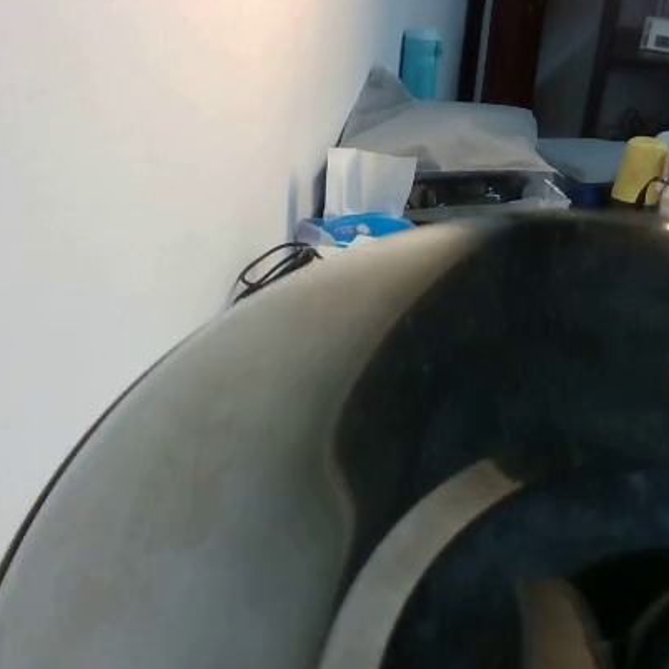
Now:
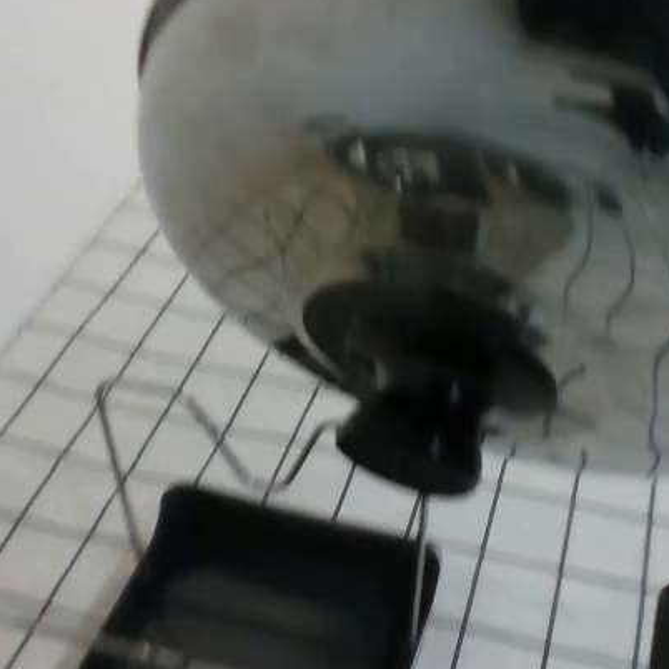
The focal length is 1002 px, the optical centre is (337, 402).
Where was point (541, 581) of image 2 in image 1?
out of view
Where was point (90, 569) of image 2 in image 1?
out of view
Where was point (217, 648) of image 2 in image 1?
out of view
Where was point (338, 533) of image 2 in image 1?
out of view
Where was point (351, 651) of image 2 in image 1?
out of view
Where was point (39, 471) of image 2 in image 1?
out of view
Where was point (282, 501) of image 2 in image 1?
out of view
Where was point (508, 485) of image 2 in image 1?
out of view
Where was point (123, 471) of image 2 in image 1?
out of view
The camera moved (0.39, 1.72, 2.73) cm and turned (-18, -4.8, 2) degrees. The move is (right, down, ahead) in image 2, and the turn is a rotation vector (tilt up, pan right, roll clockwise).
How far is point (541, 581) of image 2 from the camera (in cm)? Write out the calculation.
Match in image 1: out of view, so can't triangulate
Depth by eye: about 52.8 cm
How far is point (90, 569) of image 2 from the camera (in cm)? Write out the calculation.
Match in image 1: out of view, so can't triangulate
Depth by eye: about 55.4 cm
